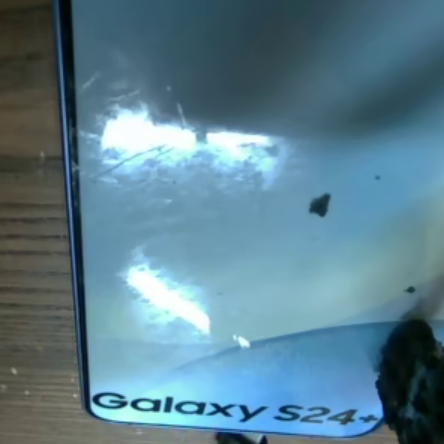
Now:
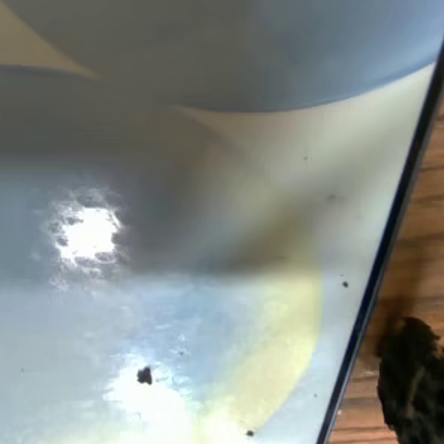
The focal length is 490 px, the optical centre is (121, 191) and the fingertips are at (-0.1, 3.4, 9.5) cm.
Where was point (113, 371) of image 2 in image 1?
[286, 193]
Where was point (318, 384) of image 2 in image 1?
out of view
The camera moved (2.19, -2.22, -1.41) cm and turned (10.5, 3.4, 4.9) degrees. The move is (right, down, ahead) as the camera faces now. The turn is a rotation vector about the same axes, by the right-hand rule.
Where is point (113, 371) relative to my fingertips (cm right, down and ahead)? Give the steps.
In image 1: (286, 193)
Lens distortion: small
Corrected for the turn = (286, 193) rotated by (-10.5, -3.4, -4.9) degrees = (260, 270)
Parallax in x = 260 - 113 = 147 px
Pixels from centre = 260 - 121 = 139 px
Depth = (focal length * move right - pixels from centre * move ahead) / parallax = (490 * 2.19 - 139 * (-1.41)) / 147 = (1073.1 - (-195.99)) / 147 = 1269.09 / 147 = 8.6 cm
Right of the camera = (x - centre x) * depth / focal length = (113 - 121) * 8.6 / 490 = -0.1 cm
Down from the camera = (y - centre y) * depth / focal length = (371 - 191) * 8.6 / 490 = 3.2 cm
From the fingertips = (right, down, depth) - fingertips = (-0.1, 3.2, 8.6) - (-0.1, 3.4, 9.5) = (0.0, -0.2, -0.9) cm
Between the fingers? yes
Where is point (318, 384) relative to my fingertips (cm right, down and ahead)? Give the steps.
In image 1: out of view, so can't triangulate
Estimated depth ~ 9.2 cm
Right of the camera = (x - centre x) * depth / focal length = (318 - 121) * 9.2 / 490 = 3.7 cm
Down from the camera = (y - centre y) * depth / focal length = (384 - 191) * 9.2 / 490 = 3.6 cm
From the fingertips = (right, down, depth) - fingertips = (3.7, 3.6, 9.2) - (-0.1, 3.4, 9.5) = (3.8, 0.2, -0.3) cm
Between the fingers? maybe
